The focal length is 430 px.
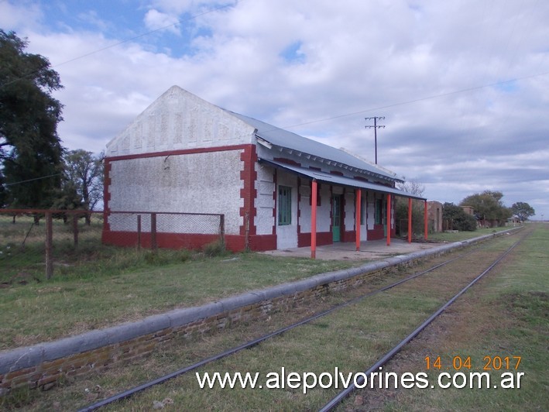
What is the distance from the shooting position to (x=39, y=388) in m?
4.37

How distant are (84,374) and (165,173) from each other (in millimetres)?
13435

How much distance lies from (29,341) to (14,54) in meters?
15.3

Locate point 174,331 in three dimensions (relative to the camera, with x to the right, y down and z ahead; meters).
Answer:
(-1.40, 1.75, 6.01)

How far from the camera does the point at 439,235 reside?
34.4 meters

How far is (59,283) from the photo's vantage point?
878cm

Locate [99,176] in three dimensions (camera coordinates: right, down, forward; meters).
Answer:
(-18.24, -3.03, 44.83)

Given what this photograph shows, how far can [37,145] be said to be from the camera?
1829cm

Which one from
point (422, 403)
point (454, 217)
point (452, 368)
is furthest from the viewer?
point (454, 217)

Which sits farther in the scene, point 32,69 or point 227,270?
point 32,69

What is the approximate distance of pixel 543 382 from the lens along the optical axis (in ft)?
15.6

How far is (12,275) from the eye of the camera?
35.5 feet

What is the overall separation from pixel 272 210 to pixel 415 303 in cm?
808

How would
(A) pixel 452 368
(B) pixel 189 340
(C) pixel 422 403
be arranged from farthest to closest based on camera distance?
(B) pixel 189 340 > (A) pixel 452 368 > (C) pixel 422 403

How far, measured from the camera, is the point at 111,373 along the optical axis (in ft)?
16.1

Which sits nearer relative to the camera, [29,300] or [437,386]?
[437,386]

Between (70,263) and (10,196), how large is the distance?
32.4 ft

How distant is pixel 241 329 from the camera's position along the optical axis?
6887 millimetres

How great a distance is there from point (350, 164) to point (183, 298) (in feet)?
56.4

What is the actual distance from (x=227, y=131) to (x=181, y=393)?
41.5 feet

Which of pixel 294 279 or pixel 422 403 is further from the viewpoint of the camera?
pixel 294 279

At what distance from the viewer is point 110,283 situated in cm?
863

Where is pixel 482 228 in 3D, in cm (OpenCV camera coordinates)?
(3502, 371, 7222)
